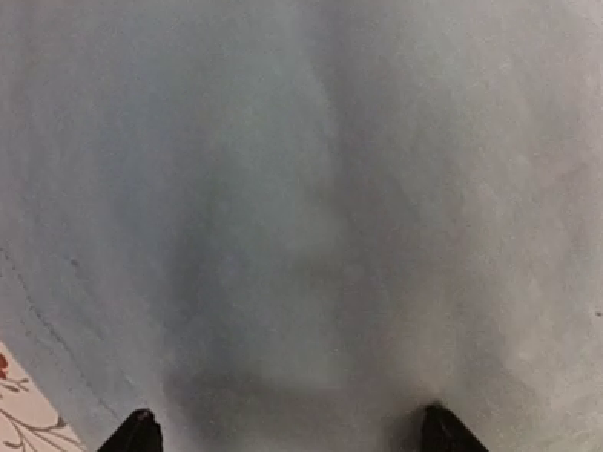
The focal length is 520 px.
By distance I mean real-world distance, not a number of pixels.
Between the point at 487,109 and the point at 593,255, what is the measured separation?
0.03 metres

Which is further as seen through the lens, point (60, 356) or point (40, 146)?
point (60, 356)

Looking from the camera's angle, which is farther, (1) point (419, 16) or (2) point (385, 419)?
(2) point (385, 419)

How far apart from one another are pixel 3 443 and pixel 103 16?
14.9 cm

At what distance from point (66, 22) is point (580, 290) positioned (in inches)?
4.13

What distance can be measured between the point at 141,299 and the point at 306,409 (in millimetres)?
41

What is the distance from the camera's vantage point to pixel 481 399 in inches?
3.67

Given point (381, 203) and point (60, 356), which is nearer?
point (381, 203)

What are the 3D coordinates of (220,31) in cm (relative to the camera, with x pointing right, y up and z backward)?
(-1.3, 3.2, -8.0)

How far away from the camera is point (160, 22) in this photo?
82 mm

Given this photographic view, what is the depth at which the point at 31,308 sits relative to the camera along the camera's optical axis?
11.8 cm

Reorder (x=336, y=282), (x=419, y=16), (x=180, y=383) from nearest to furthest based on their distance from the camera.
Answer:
(x=419, y=16)
(x=336, y=282)
(x=180, y=383)

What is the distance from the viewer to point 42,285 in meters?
0.11

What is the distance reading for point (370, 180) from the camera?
83 mm

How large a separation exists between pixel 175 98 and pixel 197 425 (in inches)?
2.96

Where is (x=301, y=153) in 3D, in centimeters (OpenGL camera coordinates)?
(0.0, 1.2, -8.5)

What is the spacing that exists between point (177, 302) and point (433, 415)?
55 millimetres

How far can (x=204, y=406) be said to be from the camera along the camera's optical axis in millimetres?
113

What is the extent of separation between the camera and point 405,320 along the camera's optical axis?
0.298 ft

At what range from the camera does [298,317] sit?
9.7 cm

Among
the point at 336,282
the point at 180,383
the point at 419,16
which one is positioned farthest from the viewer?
the point at 180,383

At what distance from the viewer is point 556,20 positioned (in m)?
0.07

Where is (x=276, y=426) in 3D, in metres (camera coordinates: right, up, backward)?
(-0.005, -0.044, -0.109)
